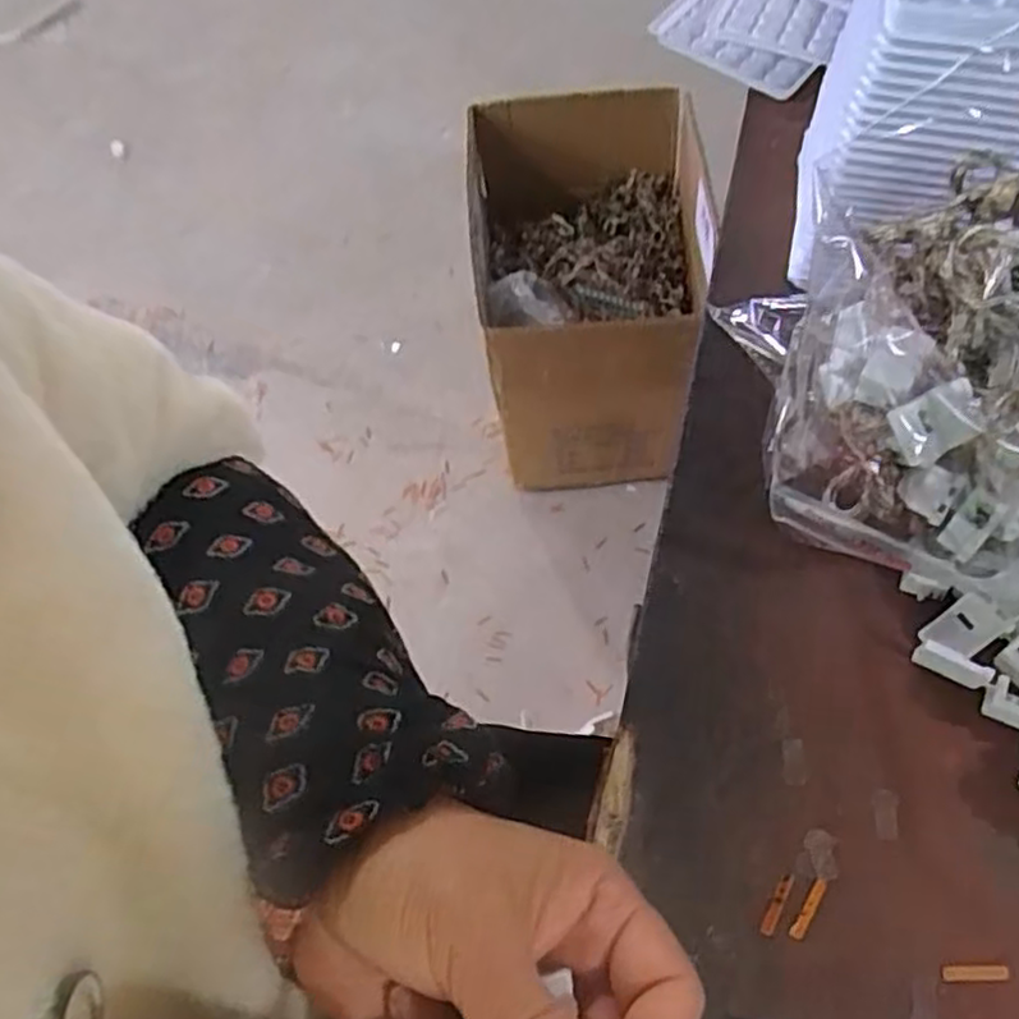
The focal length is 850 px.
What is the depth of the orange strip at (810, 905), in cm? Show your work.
Edge pixels: (824, 878), (792, 940)
Physical span ≈ 2.4 cm
Apparent span = sqrt((824 - 792)^2 + (940 - 878)^2) = 70 px
Depth = focal length * physical span / apparent span = 850 * 2.4 / 70 = 29.1 cm
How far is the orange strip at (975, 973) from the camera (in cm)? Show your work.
Edge pixels: (940, 974), (1010, 974)
Physical span ≈ 2.4 cm
Apparent span = 1010 - 940 = 70 px
Depth = focal length * physical span / apparent span = 850 * 2.4 / 70 = 29.1 cm
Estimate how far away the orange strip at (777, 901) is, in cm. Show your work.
Edge pixels: (789, 874), (764, 936)
Physical span ≈ 2.4 cm
Apparent span = sqrt((789 - 764)^2 + (936 - 874)^2) = 67 px
Depth = focal length * physical span / apparent span = 850 * 2.4 / 67 = 30.4 cm
